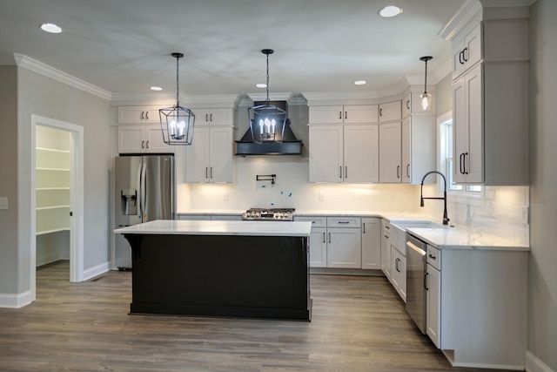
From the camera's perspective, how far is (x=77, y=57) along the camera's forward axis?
3736 millimetres

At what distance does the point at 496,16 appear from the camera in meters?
2.51

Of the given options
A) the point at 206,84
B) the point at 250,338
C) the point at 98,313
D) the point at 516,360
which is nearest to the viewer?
the point at 516,360

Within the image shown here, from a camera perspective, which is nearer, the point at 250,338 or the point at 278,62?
the point at 250,338

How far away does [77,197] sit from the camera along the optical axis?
4652 millimetres

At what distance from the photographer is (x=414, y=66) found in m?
4.03

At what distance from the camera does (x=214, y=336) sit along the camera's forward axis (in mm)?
3049

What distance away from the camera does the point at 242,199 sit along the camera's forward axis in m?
5.68

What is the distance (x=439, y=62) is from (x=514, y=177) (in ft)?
6.20

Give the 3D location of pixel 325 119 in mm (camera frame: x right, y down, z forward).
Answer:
(696, -970, 5207)

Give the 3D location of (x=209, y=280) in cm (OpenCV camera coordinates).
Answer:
(-68, 93, 349)

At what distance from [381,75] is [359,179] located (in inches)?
58.8

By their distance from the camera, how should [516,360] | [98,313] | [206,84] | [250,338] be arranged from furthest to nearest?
[206,84] > [98,313] > [250,338] > [516,360]

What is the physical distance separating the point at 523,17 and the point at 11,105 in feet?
15.5

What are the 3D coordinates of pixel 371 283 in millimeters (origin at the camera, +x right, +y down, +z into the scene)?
(1211, 1274, 4637)

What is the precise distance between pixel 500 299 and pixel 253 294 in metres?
2.06

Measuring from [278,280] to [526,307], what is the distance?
1975 mm

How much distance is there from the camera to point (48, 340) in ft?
9.82

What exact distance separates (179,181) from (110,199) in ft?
3.45

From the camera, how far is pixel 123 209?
5.17 m

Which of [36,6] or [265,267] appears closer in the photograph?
[36,6]

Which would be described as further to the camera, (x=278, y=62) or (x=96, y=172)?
(x=96, y=172)

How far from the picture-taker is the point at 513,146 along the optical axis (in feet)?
8.26
